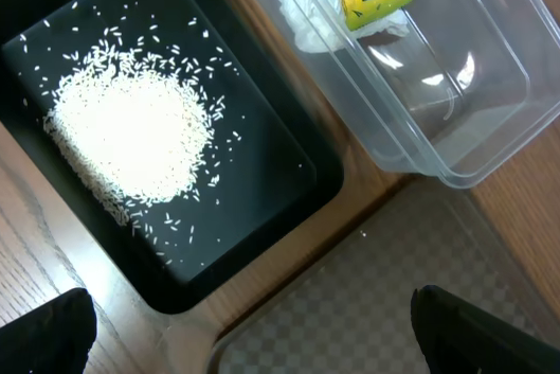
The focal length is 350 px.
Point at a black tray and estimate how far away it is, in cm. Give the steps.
Pixel: (283, 176)
Edges: (49, 181), (242, 26)
Size in pixels = √((242 - 49)² + (181 - 26)²) = 248 px
Physical size ≈ 20.4 cm
Depth = focal length × physical size / size in pixels = 350 × 20.4 / 248 = 28.8 cm
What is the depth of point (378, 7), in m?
0.274
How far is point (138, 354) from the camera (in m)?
0.294
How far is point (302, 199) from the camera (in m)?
0.310
